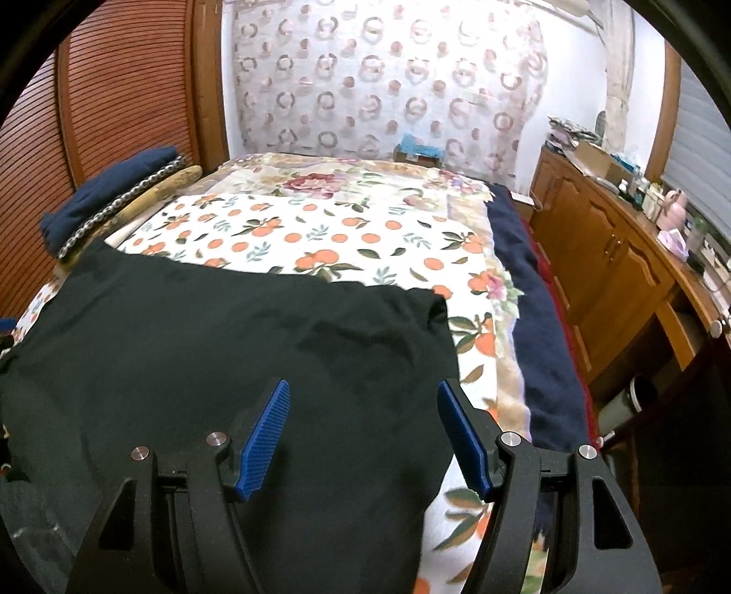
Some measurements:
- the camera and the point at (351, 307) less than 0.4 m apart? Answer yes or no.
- yes
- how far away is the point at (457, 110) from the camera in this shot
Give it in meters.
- 1.52 m
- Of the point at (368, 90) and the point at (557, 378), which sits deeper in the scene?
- the point at (368, 90)
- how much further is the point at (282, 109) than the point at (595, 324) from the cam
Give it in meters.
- 0.80 m
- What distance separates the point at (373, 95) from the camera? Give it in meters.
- 1.59 m
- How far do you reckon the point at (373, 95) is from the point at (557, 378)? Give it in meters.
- 2.01 m
